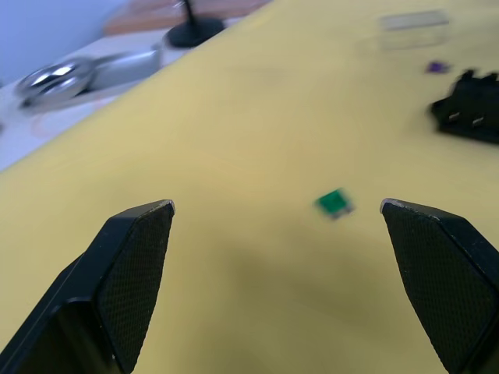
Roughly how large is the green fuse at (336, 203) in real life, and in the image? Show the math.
Physical size ≈ 2.0 cm
Opposite edges: (322, 211), (348, 198)
Size in the image = √((348 − 322)² + (211 − 198)²) = 29 px
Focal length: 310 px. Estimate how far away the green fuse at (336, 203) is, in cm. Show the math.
Distance = focal length × physical size ÷ size in the image = 310 × 2.0 ÷ 29 = 21.4 cm
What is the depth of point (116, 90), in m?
0.46
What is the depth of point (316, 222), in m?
0.19
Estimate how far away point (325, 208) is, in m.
0.20
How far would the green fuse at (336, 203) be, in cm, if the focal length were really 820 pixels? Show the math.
Distance = focal length × physical size ÷ size in the image = 820 × 2.0 ÷ 29 = 56.6 cm
